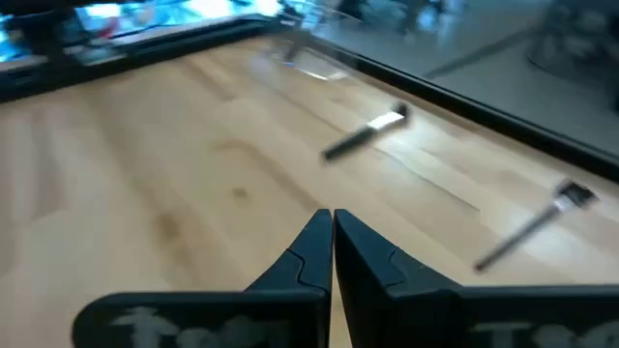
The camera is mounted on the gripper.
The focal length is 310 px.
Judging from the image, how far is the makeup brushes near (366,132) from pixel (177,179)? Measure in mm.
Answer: 202 millimeters
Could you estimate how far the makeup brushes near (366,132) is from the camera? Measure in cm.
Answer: 34.7 centimeters
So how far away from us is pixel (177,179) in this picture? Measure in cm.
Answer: 30.7 centimeters
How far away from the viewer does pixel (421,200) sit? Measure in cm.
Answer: 27.9 centimeters
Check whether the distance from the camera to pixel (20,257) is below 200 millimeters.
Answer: no
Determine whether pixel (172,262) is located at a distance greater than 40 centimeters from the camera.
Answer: no
